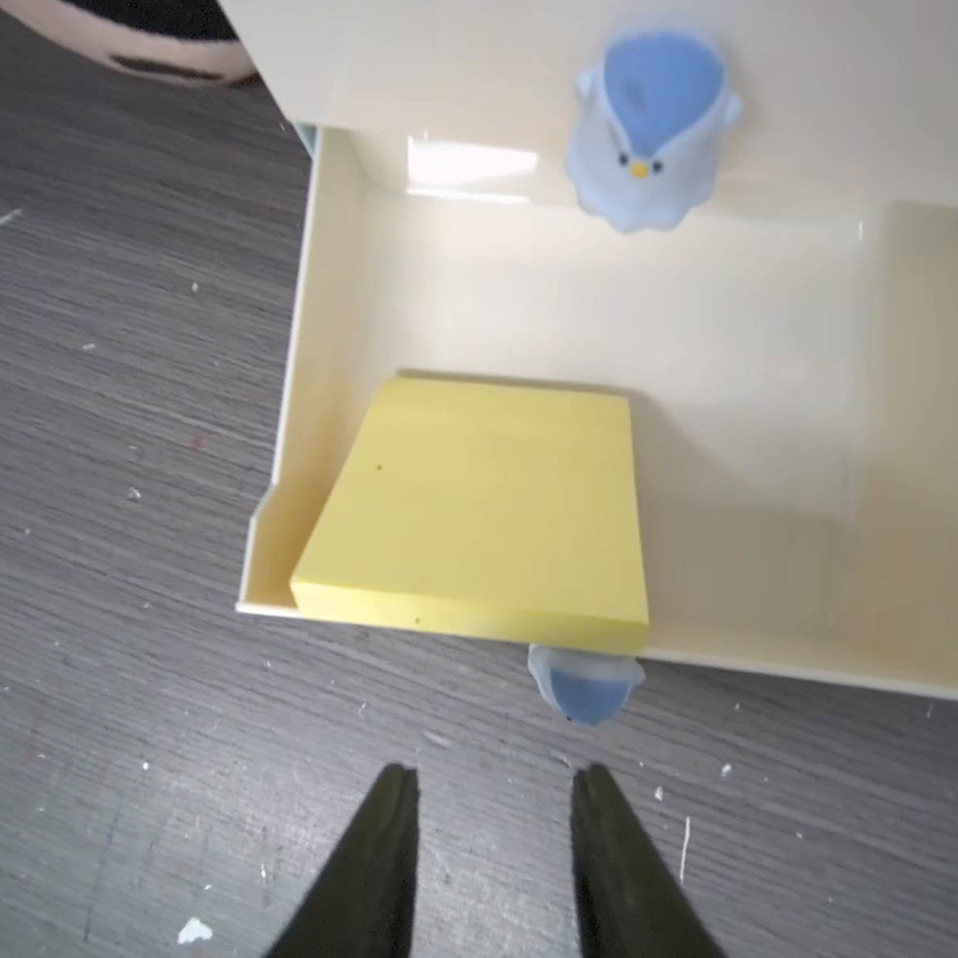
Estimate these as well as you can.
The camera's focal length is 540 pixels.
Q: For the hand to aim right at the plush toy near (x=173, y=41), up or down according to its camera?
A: Shift up.
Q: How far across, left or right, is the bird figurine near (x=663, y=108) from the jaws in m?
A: My estimate is 0.025 m to the right.
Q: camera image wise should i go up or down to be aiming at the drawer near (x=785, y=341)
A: The answer is up.
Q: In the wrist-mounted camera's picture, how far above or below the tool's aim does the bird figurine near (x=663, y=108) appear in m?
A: Just 0.100 m up.
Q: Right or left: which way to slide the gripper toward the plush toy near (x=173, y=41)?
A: Pretty sure it's left.
